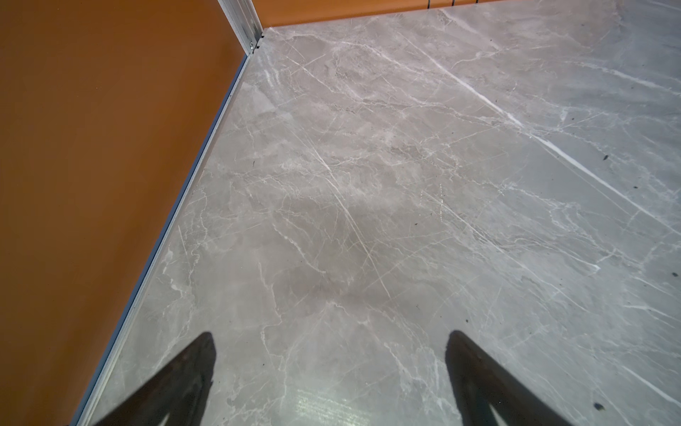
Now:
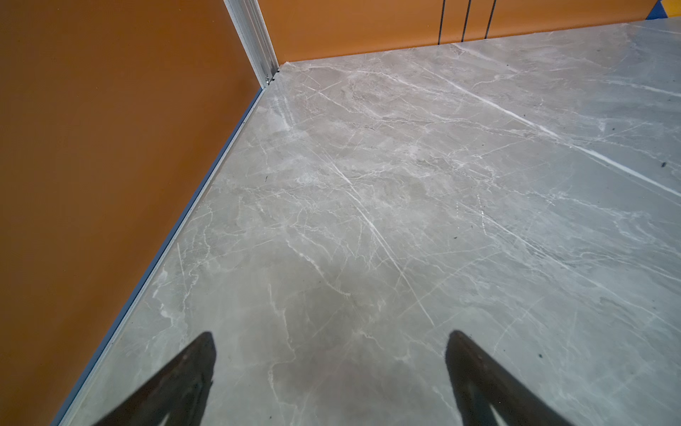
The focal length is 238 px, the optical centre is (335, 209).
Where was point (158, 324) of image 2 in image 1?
[170, 295]
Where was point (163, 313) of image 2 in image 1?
[173, 287]
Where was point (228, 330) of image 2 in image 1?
[228, 301]
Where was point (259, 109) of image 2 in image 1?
[244, 85]
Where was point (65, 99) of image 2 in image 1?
[56, 101]
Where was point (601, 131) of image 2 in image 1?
[561, 121]
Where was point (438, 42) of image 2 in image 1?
[428, 4]
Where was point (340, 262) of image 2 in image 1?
[318, 244]
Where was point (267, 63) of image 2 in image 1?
[249, 27]
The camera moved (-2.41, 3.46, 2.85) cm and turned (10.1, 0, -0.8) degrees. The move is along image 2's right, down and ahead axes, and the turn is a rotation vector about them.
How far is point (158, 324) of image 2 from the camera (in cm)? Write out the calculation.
In image 1: (170, 295)
Lens distortion: small, but non-square pixels can throw off triangulation
Estimated depth ≈ 22.4 cm
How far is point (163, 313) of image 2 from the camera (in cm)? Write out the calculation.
In image 1: (173, 287)
Lens distortion: small
With the camera's turn undone = (173, 287) rotated by (-10.1, 0, 0.8) degrees = (159, 334)
Parallax in y = 334 - 313 = 21 px
Pixels from centre = 334 - 209 = 125 px
Depth = (focal length × move down - pixels from centre × move ahead) / parallax = (238 × 3.46 - 125 × 2.85) / 21 = (823.48 - 356.25) / 21 = 467.23 / 21 = 22.2 cm
